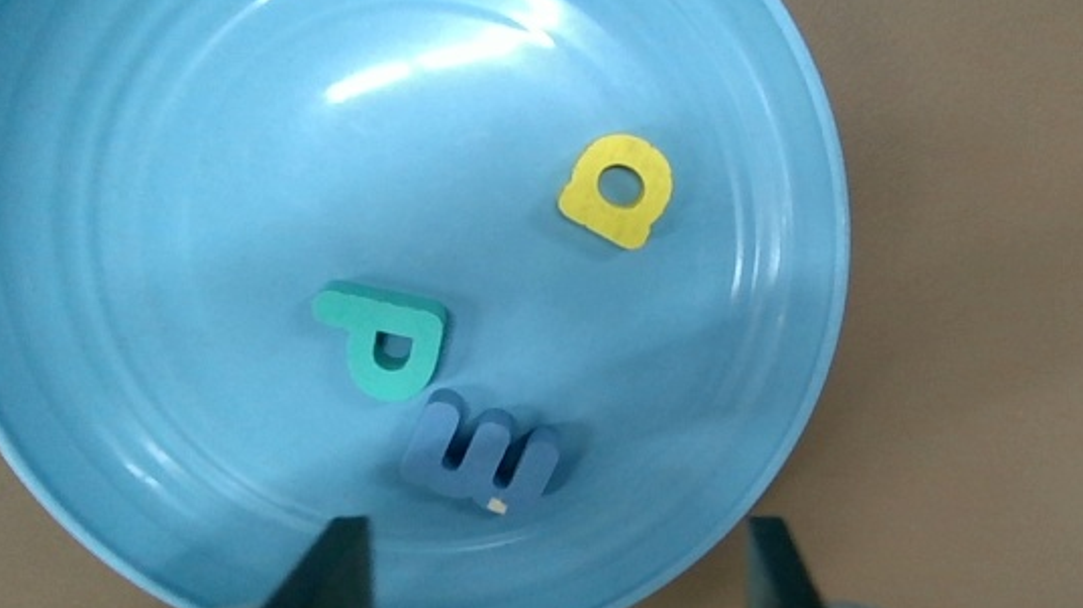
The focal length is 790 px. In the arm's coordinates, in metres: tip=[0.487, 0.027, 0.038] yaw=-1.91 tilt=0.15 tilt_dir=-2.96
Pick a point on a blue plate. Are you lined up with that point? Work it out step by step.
Blue plate: pixel (322, 37)
Where the gripper would land: (556, 467)
Error right in the picture ≈ -0.049 m
Error up in the picture ≈ 0.106 m
Picture right, in the arm's axes = (cos(yaw), sin(yaw)) = (cos(-1.91), sin(-1.91)) = (-0.333, -0.943)
Picture up, in the arm's axes = (-sin(yaw), cos(yaw)) = (0.943, -0.333)
Move = error right × picture right + error up × picture up = -0.049 × (-0.333, -0.943) + 0.106 × (0.943, -0.333) = (0.116, 0.011) m
New position = tip + move = (0.487, 0.027) + (0.116, 0.011) = (0.603, 0.038) m
Distance to move = √(0.116² + 0.011²) = 0.117 m
Lined up (within 0.02 m)? 0.117 ≥ 0.02, so no
